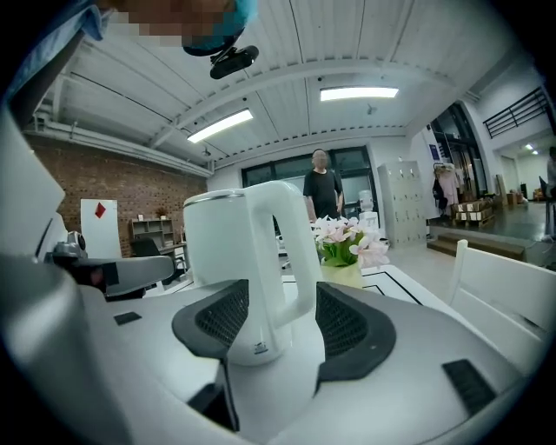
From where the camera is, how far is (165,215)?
2316 mm

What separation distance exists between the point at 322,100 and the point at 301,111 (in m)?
0.779

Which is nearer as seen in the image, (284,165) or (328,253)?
(328,253)

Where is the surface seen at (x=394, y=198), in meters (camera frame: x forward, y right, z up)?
(2.192, 2.376, 0.413)

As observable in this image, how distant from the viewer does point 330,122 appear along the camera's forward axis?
2.401 meters

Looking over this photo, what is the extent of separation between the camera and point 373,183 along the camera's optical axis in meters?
2.911

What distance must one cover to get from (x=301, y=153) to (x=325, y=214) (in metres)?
2.446

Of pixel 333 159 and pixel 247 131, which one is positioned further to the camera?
pixel 333 159

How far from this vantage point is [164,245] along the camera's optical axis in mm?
2108

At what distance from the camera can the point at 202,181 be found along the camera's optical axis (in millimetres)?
3510

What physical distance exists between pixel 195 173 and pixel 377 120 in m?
4.764

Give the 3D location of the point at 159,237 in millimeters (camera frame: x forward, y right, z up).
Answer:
(2057, -2391, -380)

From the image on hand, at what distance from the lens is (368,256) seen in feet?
0.870

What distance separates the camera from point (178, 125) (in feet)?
5.035

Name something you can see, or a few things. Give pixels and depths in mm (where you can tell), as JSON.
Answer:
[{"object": "handle", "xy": [291, 252]}, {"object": "person", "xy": [323, 188], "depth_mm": 1563}]

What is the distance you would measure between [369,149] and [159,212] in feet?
16.796

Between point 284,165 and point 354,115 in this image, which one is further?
point 284,165

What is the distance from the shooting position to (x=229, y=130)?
7.614 feet
